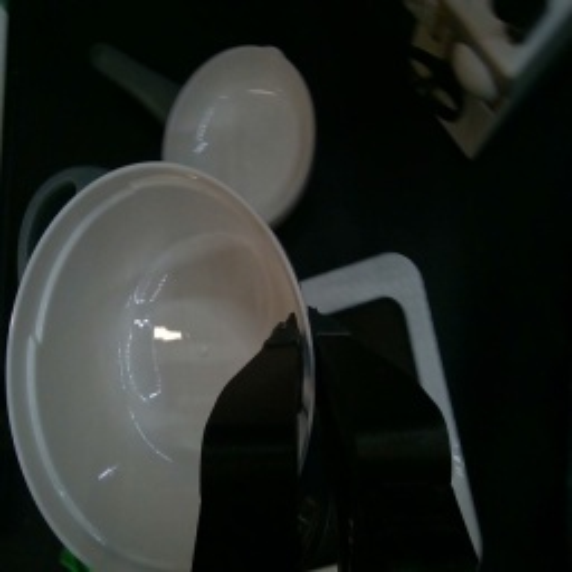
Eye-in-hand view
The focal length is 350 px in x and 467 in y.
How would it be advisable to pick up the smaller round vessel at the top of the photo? Grasp it firmly by its long handle and keep it level while lifting.
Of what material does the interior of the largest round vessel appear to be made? Glossy plastic or a ceramic-like coating
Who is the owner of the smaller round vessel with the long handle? The photo cannot show this
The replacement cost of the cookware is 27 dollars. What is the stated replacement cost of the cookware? 27 dollars
How long would a straight line from the surface at (x=501, y=159) to the pan near (x=246, y=124) be? Report lengths in cm. No need to be exact. Answer in JSON. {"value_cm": 20}
What's the camera depth reading for the pan near (x=246, y=124)? Report lengths in cm. No need to be exact. Answer in JSON. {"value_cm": 29}
